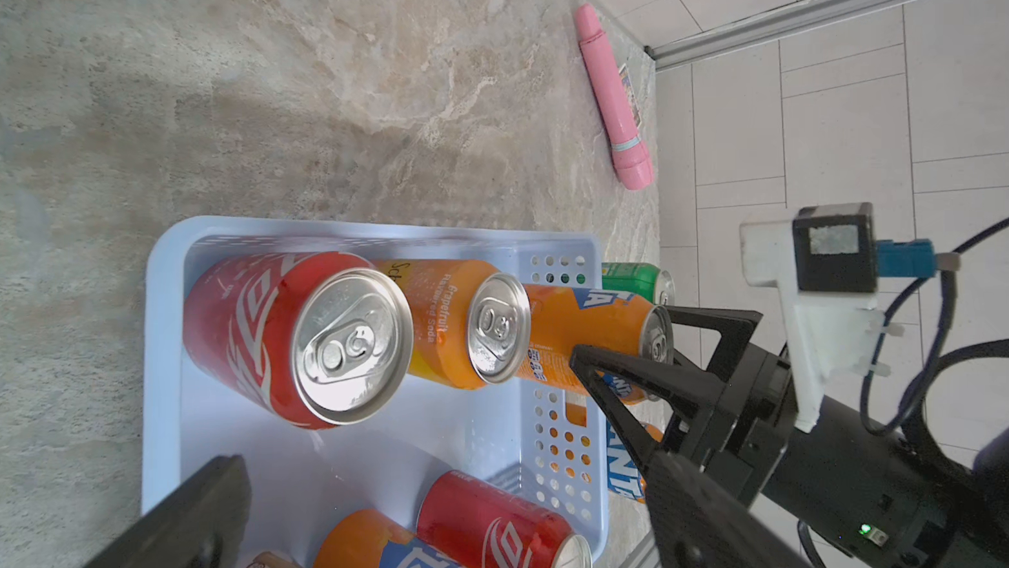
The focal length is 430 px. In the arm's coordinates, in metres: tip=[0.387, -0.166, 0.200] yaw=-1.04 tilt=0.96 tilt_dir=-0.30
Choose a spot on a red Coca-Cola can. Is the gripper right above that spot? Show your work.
Red Coca-Cola can: pixel (297, 325)
Spot straight below the gripper: (284, 402)
Gap right in the picture ≈ -0.001 m
Gap up in the picture ≈ 0.025 m
Picture right, in the arm's axes = (cos(yaw), sin(yaw)) = (cos(-1.04), sin(-1.04)) = (0.506, -0.862)
Picture up, in the arm's axes = (-sin(yaw), cos(yaw)) = (0.862, 0.506)
Move = gap right × picture right + gap up × picture up = -0.001 × (0.506, -0.862) + 0.025 × (0.862, 0.506) = (0.021, 0.014) m
Target = tip + move = (0.387, -0.166) + (0.021, 0.014) = (0.408, -0.152) m
Distance to move = √(0.021² + 0.014²) = 0.025 m
Lined up (within 0.02 m)? 0.025 ≥ 0.02, so no
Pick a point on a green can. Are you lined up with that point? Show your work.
Green can: pixel (642, 279)
Spot straight below the gripper: (284, 402)
Gap right in the picture ≈ 0.334 m
Gap up in the picture ≈ 0.038 m
Picture right, in the arm's axes = (cos(yaw), sin(yaw)) = (cos(-1.04), sin(-1.04)) = (0.506, -0.862)
Picture up, in the arm's axes = (-sin(yaw), cos(yaw)) = (0.862, 0.506)
Move = gap right × picture right + gap up × picture up = 0.334 × (0.506, -0.862) + 0.038 × (0.862, 0.506) = (0.202, -0.269) m
Target = tip + move = (0.387, -0.166) + (0.202, -0.269) = (0.589, -0.435) m
Distance to move = √(0.202² + (-0.269)²) = 0.336 m
Lined up (within 0.02 m)? 0.336 ≥ 0.02, so no
